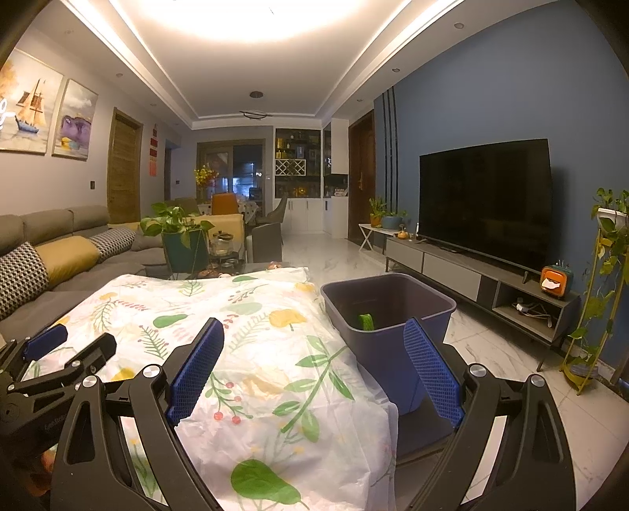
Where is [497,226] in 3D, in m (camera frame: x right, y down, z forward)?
(1.300, -0.224, 1.361)

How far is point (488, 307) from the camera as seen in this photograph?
3.963ft

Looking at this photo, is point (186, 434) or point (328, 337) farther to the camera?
point (328, 337)

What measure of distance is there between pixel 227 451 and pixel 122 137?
3.70 m

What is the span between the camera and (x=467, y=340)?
1176 mm

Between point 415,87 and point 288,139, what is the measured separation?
321.7 centimetres

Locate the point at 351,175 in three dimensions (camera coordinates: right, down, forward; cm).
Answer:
(72.2, -160.3, 450.2)

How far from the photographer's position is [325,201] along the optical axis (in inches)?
199.39

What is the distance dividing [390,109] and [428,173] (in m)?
1.44

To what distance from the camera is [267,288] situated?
0.60 meters

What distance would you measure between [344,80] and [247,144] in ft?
8.56

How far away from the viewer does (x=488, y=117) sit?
132.0 cm

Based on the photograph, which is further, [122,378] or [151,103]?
[151,103]

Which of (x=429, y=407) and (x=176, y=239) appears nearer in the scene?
(x=429, y=407)

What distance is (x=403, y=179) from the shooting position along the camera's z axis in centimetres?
276.9

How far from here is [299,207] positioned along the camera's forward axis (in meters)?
5.11

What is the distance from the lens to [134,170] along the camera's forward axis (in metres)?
2.70
